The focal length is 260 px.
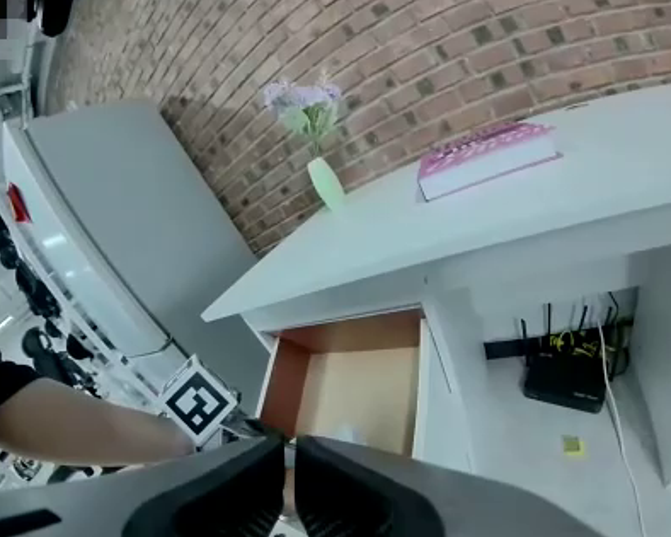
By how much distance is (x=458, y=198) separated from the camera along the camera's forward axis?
0.275 m

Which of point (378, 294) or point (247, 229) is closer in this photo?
point (378, 294)

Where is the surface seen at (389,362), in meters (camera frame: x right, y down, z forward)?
(0.100, 0.165, 0.442)

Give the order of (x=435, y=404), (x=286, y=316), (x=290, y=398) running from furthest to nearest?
(x=290, y=398)
(x=286, y=316)
(x=435, y=404)

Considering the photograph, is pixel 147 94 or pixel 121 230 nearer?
pixel 121 230

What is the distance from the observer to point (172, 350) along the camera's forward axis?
64.3 cm

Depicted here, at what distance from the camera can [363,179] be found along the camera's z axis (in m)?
0.840

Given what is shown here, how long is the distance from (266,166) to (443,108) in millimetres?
611

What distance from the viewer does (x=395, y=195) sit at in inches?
18.15

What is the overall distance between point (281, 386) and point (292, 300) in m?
0.205

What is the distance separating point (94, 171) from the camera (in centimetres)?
57.3

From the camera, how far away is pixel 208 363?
73.9cm

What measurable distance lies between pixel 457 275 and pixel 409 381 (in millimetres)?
216

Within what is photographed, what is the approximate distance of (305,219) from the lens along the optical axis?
983 millimetres

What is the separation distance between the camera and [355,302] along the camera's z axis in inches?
13.71

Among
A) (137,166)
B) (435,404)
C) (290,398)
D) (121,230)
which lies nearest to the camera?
(435,404)

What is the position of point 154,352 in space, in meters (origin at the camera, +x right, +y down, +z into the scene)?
(-0.558, 0.251, 0.641)

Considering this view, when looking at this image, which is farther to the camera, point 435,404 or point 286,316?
point 286,316

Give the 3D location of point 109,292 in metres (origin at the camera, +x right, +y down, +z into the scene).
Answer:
(-0.625, 0.049, 0.548)

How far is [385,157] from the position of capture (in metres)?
0.782

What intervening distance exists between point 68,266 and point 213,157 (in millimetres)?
699

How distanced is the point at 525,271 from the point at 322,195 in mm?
496

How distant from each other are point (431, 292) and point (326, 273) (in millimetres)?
127
